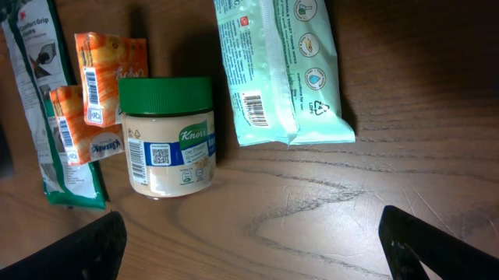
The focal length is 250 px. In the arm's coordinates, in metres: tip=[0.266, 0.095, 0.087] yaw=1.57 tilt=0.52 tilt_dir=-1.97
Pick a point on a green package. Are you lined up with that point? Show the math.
Green package: pixel (30, 20)
Spot straight below the gripper: (313, 159)
Gap right in the image ≈ -0.336 m
Gap up in the image ≈ 0.122 m
Image right, in the arm's axes = (cos(yaw), sin(yaw)) = (cos(1.57), sin(1.57)) = (0.001, 1.000)
Image up, in the arm's axes = (-sin(yaw), cos(yaw)) = (-1.000, 0.001)
Move = gap right × image right + gap up × image up = -0.336 × (0.001, 1.000) + 0.122 × (-1.000, 0.001) = (-0.122, -0.336) m
Goal = tip + move = (0.266, 0.095) + (-0.122, -0.336) = (0.144, -0.241) m
Distance to move = √((-0.122)² + (-0.336)²) = 0.357 m
Lined up (within 0.02 m)? 0.357 ≥ 0.02, so no
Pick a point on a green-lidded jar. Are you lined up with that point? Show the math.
Green-lidded jar: pixel (167, 103)
Spot straight below the gripper: (313, 159)
Gap right in the image ≈ -0.081 m
Gap up in the image ≈ 0.040 m
Image right, in the arm's axes = (cos(yaw), sin(yaw)) = (cos(1.57), sin(1.57)) = (0.001, 1.000)
Image up, in the arm's axes = (-sin(yaw), cos(yaw)) = (-1.000, 0.001)
Move = gap right × image right + gap up × image up = -0.081 × (0.001, 1.000) + 0.040 × (-1.000, 0.001) = (-0.040, -0.081) m
Goal = tip + move = (0.266, 0.095) + (-0.040, -0.081) = (0.226, 0.014) m
Distance to move = √((-0.040)² + (-0.081)²) = 0.090 m
Lined up (within 0.02 m)? 0.090 ≥ 0.02, so no
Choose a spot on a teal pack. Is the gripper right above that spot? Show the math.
Teal pack: pixel (279, 54)
Spot straight below the gripper: (313, 159)
Gap right in the image ≈ -0.019 m
Gap up in the image ≈ 0.070 m
Image right, in the arm's axes = (cos(yaw), sin(yaw)) = (cos(1.57), sin(1.57)) = (0.001, 1.000)
Image up, in the arm's axes = (-sin(yaw), cos(yaw)) = (-1.000, 0.001)
Move = gap right × image right + gap up × image up = -0.019 × (0.001, 1.000) + 0.070 × (-1.000, 0.001) = (-0.070, -0.019) m
Goal = tip + move = (0.266, 0.095) + (-0.070, -0.019) = (0.196, 0.076) m
Distance to move = √((-0.070)² + (-0.019)²) = 0.073 m
Lined up (within 0.02 m)? 0.073 ≥ 0.02, so no
